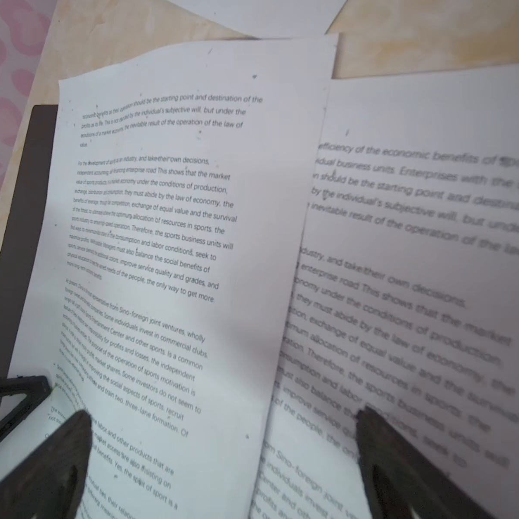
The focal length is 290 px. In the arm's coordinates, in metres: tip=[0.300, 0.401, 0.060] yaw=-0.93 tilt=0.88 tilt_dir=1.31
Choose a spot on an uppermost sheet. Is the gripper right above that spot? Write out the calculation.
Uppermost sheet: pixel (263, 18)
Where the gripper would land: (278, 396)
Gap right in the image ≈ 0.000 m
Gap up in the image ≈ 0.187 m
Image right, in the arm's axes = (cos(yaw), sin(yaw)) = (cos(-0.93), sin(-0.93)) = (0.598, -0.802)
Image up, in the arm's axes = (-sin(yaw), cos(yaw)) = (0.802, 0.598)
Move = gap right · image right + gap up · image up = 0.000 · (0.598, -0.802) + 0.187 · (0.802, 0.598) = (0.150, 0.112) m
New position = tip + move = (0.300, 0.401) + (0.150, 0.112) = (0.450, 0.513) m
Length of the move = √(0.150² + 0.112²) = 0.187 m
Lined up (within 0.02 m)? 0.187 ≥ 0.02, so no
